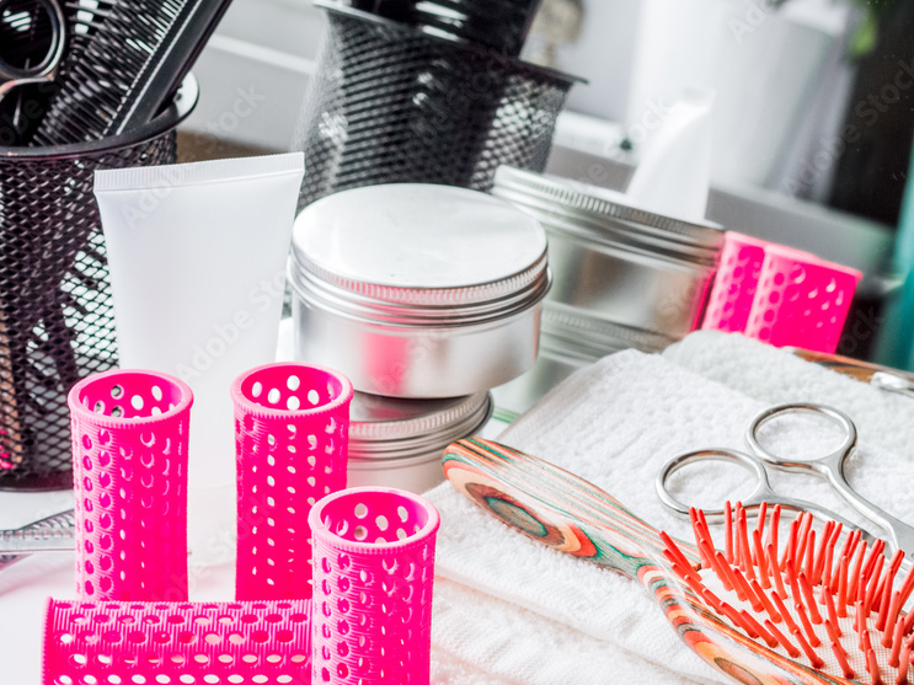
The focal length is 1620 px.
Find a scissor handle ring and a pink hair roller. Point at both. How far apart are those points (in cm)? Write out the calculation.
Scissor handle ring: at (709, 456), depth ≈ 44.6 cm
Pink hair roller: at (178, 667), depth ≈ 38.0 cm
Offset in the image plane ≈ 14.0 cm
Depth offset = 44.6 − 38.0 = 6.6 cm
Straight-line distance = √(offset in the image plane² + depth offset²) = √(14.0² + 6.6²) = 15.5 cm
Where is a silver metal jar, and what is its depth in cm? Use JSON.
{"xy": [418, 288], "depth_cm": 43.8}
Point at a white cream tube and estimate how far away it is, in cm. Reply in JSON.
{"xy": [201, 298], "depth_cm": 43.8}
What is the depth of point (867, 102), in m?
0.564
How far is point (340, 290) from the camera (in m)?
0.444
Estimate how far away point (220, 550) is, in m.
0.459
